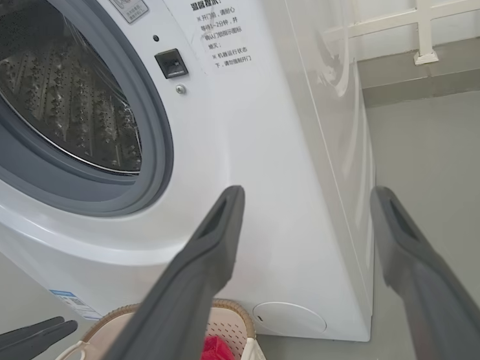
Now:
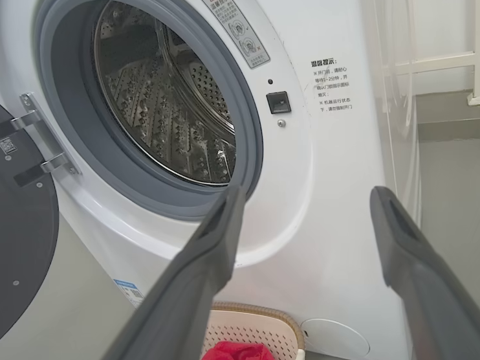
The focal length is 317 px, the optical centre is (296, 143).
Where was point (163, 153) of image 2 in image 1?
[86, 144]
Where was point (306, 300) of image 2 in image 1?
[250, 284]
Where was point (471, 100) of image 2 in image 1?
[417, 59]
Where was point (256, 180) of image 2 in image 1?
[170, 160]
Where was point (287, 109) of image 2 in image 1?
[183, 71]
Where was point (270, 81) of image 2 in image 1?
[156, 37]
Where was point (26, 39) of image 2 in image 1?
out of view
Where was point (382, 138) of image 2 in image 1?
[294, 93]
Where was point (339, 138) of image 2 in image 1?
[245, 99]
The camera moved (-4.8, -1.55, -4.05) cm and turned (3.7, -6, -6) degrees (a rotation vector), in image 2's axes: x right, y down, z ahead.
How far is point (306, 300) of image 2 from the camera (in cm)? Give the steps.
Match in image 1: (250, 284)
Lens distortion: small
With the camera's turn undone = (250, 284) rotated by (-3.7, 6, 6) degrees = (267, 303)
Shift in x = 267 − 306 = -39 px
Pixels from centre = 267 − 296 = -29 px
Depth = (focal length × move right − pixels from centre × move ahead) ÷ shift = (317 × (-4.8) − (-29) × (-4.05)) ÷ (-39) = (-1521.6 − 117.45) ÷ (-39) = -1639.05 ÷ (-39) = 42.0 cm
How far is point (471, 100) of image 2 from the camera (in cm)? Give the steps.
Match in image 1: (417, 59)
Lens distortion: small
With the camera's turn undone = (417, 59) rotated by (-3.7, 6, 6) degrees = (462, 92)
Shift in x = 462 − 471 = -9 px, too small to triangulate
Depth by eye ≈ 92.8 cm
